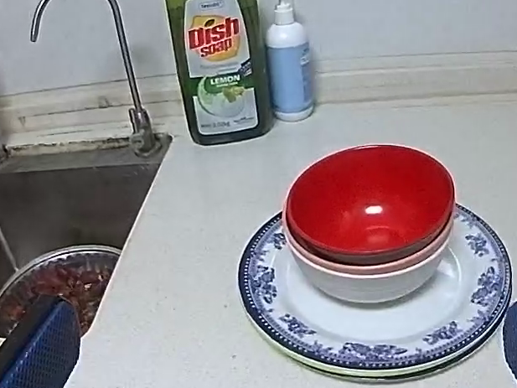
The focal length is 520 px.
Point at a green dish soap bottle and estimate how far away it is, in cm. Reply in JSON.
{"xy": [211, 4], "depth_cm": 55.0}
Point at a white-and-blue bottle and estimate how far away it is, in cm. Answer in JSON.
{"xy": [286, 38], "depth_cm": 61.9}
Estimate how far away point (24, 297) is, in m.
0.620
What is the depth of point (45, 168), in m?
0.658
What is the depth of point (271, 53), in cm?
62.9
